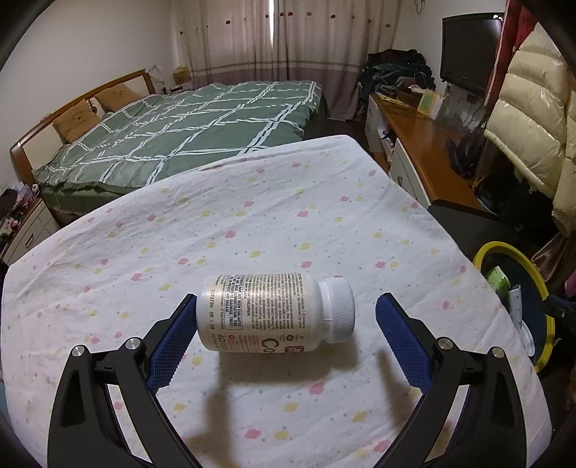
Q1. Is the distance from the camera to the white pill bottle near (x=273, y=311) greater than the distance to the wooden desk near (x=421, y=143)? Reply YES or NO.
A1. NO.

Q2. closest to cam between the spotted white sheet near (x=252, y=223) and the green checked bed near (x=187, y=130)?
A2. spotted white sheet

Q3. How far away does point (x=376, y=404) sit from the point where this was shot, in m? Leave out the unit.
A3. 0.099

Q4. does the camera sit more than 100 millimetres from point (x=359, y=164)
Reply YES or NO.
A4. YES.

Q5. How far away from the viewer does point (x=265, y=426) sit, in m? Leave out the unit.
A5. 0.094

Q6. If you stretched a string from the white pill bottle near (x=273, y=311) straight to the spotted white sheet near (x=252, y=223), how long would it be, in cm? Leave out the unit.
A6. 11.4

